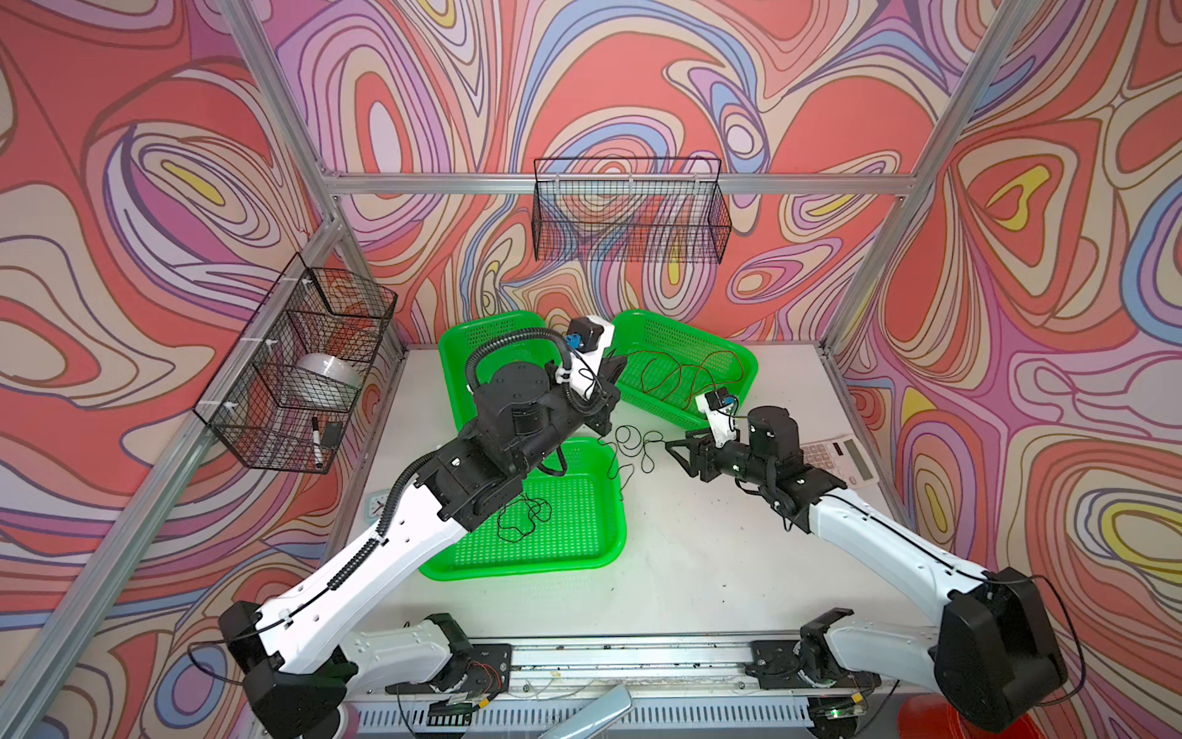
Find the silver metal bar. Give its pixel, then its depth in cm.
(600, 714), 66.2 cm
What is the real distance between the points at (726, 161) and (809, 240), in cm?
29.6
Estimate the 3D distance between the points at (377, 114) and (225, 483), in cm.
68.8
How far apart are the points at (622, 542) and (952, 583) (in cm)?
47.2
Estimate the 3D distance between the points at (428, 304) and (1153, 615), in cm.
135.8
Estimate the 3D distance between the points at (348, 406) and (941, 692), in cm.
86.2
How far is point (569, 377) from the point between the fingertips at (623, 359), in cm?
13.0
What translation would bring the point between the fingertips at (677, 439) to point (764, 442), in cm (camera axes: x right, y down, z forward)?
9.3, -1.5, -17.8
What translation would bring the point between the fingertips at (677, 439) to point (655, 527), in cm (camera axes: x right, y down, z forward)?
-2.9, 18.5, 7.7
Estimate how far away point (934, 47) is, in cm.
77.9
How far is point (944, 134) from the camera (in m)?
0.854
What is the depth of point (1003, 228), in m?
0.749
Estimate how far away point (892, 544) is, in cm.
50.1
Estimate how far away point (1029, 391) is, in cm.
69.0
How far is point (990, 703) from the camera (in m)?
0.406
